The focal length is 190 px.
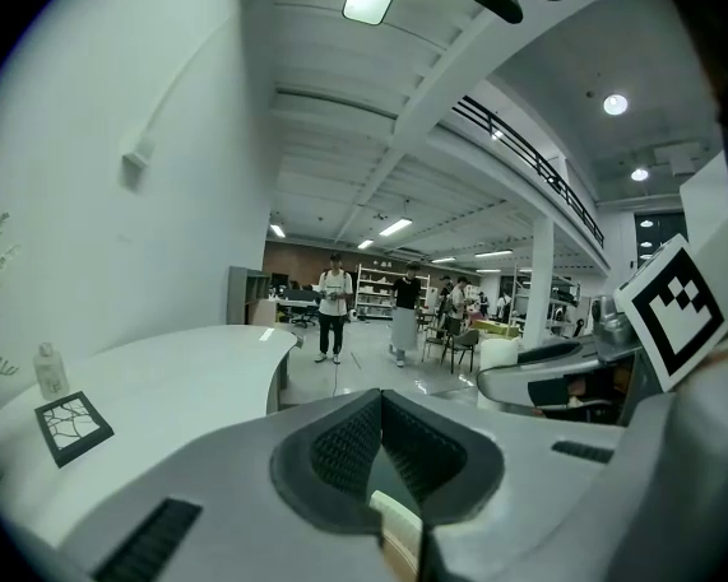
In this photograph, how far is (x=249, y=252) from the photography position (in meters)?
1.613

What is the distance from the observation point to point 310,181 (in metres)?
2.783

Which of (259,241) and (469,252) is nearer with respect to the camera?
(259,241)

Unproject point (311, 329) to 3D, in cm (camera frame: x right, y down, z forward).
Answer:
(-126.7, 91.9, 453.1)

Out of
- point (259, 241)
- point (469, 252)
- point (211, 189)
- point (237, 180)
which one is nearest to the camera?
point (211, 189)

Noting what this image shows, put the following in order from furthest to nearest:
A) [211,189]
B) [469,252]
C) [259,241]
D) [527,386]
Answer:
[469,252], [259,241], [211,189], [527,386]

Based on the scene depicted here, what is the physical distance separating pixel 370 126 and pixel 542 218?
2712mm

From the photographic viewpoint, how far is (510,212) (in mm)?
2425

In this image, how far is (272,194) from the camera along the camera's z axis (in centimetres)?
200.2

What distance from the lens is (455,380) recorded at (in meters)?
2.401

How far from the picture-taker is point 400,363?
9.430 ft

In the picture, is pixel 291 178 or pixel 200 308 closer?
pixel 200 308

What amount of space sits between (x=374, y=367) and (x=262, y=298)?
182.2 cm

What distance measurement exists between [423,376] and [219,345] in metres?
2.596

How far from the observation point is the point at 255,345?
2.060 feet

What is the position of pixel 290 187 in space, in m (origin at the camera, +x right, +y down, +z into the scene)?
(-1.277, -1.768, 2.997)

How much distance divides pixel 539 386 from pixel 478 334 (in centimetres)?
334.8

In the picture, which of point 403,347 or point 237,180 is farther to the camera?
point 403,347

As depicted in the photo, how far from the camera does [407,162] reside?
6.924 ft

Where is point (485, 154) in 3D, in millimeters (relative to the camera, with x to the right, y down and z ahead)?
(1298, -1514, 1625)

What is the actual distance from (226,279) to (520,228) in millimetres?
4754

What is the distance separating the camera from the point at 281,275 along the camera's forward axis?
479.2cm

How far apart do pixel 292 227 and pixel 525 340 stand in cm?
537.5
